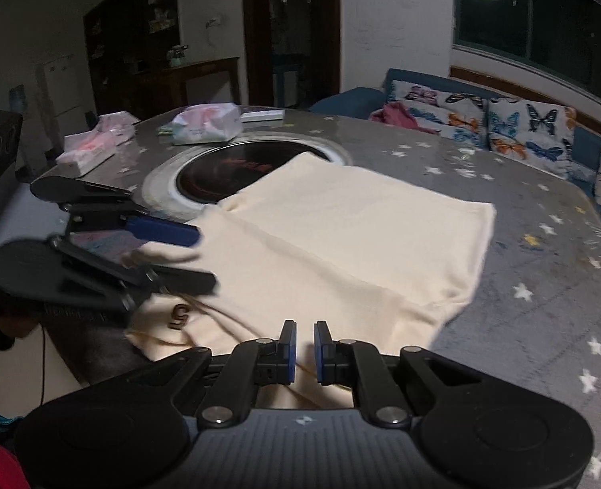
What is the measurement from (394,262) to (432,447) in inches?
8.37

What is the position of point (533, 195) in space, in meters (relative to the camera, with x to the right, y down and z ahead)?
(0.379, -0.086, 0.368)

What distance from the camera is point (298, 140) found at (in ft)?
1.70

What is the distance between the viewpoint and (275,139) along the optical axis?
1.724 ft

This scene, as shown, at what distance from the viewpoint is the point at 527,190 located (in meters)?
0.38

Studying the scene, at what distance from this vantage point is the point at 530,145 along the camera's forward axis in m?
1.27

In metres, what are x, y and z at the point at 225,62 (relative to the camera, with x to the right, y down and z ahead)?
(-0.633, -1.540, 2.104)

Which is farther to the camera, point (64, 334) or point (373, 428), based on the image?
point (64, 334)

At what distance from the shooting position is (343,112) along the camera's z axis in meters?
1.28

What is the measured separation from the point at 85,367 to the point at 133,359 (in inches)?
1.80

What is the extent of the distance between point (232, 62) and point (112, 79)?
233.4 cm

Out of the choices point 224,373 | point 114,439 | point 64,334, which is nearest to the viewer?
point 114,439

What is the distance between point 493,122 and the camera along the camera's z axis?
1.37m

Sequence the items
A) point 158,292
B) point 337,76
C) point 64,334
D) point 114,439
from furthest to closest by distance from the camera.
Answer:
1. point 337,76
2. point 64,334
3. point 158,292
4. point 114,439

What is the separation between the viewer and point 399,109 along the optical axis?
145.3 centimetres

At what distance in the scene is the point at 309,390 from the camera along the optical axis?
145 millimetres

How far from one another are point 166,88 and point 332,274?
7.548 ft

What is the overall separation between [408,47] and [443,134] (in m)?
0.72

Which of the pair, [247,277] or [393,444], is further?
[247,277]

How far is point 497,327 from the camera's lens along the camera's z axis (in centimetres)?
18.9

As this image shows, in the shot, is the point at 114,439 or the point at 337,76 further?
the point at 337,76

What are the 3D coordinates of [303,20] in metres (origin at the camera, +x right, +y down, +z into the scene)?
(0.031, -3.100, 3.227)

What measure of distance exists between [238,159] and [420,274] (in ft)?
1.13
